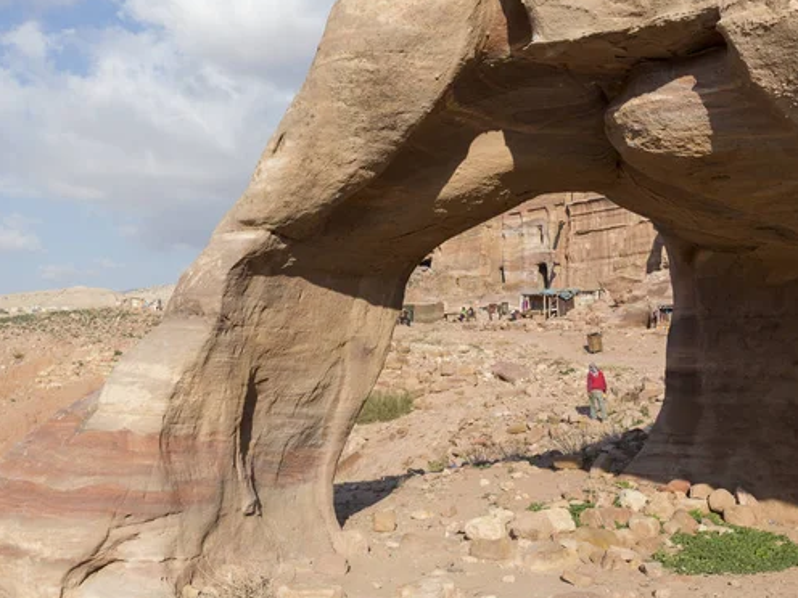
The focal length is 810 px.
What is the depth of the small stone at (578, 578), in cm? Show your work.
Endpoints: (560, 573), (592, 583)
True size ~ 22.2 cm
Size in pixels = sqrt((592 - 560)**2 + (583 - 573)**2) = 34 px
Depth = focal length * true size / size in pixels = 810 * 22.2 / 34 = 528.9 cm
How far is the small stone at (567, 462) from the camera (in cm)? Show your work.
Endpoints: (551, 463), (582, 461)
True size ~ 32.1 cm
Size in pixels = sqrt((582 - 551)**2 + (463 - 461)**2) = 31 px
Depth = focal length * true size / size in pixels = 810 * 32.1 / 31 = 838.7 cm
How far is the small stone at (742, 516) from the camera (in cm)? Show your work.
Endpoints: (723, 515), (757, 519)
True size ~ 27.8 cm
Size in pixels = sqrt((757 - 723)**2 + (519 - 515)**2) = 34 px
Depth = focal length * true size / size in pixels = 810 * 27.8 / 34 = 662.3 cm
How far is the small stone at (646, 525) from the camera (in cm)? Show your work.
Endpoints: (628, 527), (661, 527)
True size ~ 25.4 cm
Size in pixels = 661 - 628 = 33 px
Depth = focal length * true size / size in pixels = 810 * 25.4 / 33 = 623.5 cm
